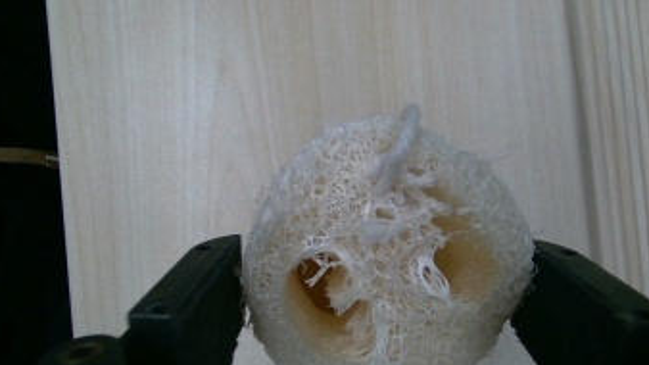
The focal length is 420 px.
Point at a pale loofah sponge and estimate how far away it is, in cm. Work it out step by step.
Location: (386, 266)
Endpoints: (273, 358), (489, 170)
Apparent span = sqrt((489 - 273)^2 + (358 - 170)^2) = 286 px
Physical span ≈ 5.3 cm
Depth = focal length * physical span / apparent span = 420 * 5.3 / 286 = 7.8 cm
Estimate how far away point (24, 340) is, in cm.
25.6
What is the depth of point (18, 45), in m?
0.263
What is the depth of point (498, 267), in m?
0.076
